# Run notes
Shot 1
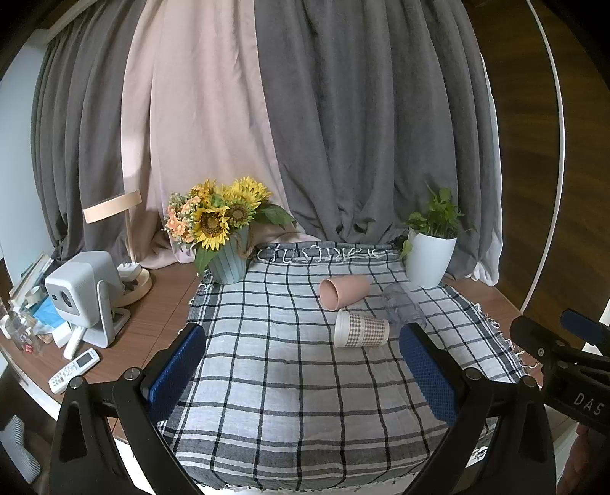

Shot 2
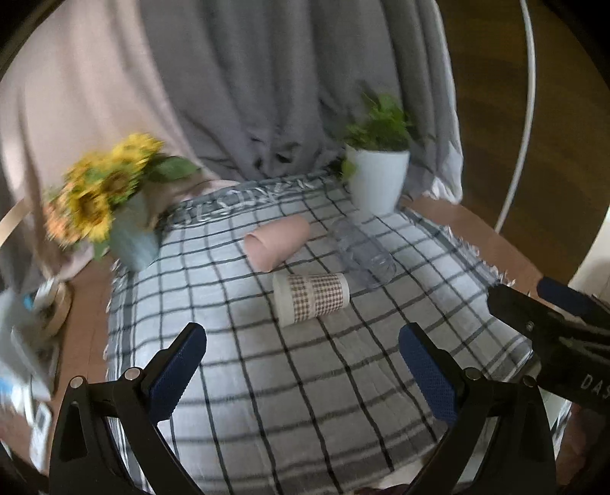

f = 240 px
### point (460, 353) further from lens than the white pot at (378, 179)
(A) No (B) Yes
A

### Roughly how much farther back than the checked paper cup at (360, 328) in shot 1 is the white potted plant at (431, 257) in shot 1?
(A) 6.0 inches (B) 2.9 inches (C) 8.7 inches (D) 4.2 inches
A

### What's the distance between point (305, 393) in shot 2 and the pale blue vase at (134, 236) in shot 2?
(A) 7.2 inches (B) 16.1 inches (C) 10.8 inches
B

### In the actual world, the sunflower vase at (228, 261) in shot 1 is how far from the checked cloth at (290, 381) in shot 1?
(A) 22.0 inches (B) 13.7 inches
B

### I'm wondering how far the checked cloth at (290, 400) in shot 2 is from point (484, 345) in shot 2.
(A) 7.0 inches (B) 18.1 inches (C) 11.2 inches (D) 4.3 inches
C

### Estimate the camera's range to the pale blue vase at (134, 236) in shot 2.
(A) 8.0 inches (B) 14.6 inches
B

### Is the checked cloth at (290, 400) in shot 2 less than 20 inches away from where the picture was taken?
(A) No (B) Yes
B

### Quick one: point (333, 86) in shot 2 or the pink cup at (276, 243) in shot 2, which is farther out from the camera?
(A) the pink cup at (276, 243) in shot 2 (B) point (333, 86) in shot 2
B

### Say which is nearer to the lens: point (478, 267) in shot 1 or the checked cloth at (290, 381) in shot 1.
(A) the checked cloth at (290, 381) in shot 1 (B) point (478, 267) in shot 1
A

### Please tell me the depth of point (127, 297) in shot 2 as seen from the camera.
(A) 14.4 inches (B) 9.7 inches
A

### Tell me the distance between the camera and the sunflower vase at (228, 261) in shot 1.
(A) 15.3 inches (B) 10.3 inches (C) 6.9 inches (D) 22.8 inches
D

